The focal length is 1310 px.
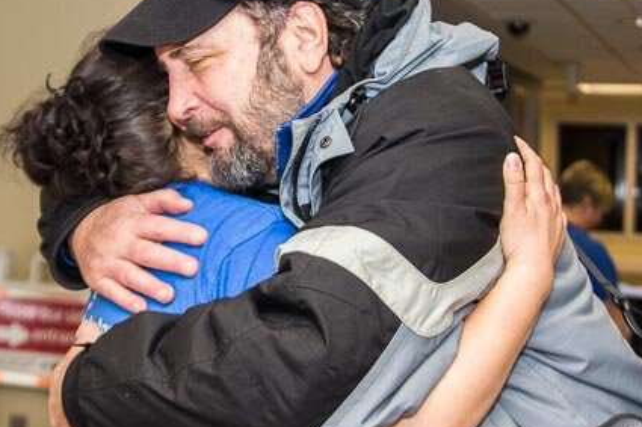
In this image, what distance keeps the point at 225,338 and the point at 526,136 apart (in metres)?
9.93

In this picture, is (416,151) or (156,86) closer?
(416,151)

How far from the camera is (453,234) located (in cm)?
121

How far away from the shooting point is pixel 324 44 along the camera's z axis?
150cm

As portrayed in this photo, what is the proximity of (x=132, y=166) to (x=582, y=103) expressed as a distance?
12532mm

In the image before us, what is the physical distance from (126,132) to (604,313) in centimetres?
61

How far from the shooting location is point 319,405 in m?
1.11

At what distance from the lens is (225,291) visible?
1.35m

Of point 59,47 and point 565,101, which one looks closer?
point 59,47

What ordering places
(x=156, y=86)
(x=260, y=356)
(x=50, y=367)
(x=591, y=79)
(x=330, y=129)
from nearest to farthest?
(x=260, y=356) < (x=330, y=129) < (x=156, y=86) < (x=50, y=367) < (x=591, y=79)

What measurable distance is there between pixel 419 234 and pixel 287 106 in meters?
0.37

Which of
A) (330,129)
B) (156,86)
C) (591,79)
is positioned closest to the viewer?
(330,129)

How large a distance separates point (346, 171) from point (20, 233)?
170 inches

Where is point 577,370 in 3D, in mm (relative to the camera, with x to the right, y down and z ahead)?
(269, 164, 1387)

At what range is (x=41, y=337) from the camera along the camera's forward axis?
4.80 meters

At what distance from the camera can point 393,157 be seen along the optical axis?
122cm

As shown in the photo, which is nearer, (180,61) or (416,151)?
(416,151)

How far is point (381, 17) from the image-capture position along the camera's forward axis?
141 cm

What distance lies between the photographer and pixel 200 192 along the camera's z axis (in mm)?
1496

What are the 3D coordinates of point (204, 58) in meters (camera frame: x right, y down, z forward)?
(-0.13, -0.17, 1.47)

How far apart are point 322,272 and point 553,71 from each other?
986 centimetres

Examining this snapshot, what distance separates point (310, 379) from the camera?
110 centimetres

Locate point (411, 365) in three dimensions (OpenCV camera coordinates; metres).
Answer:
(0.08, 0.14, 1.18)
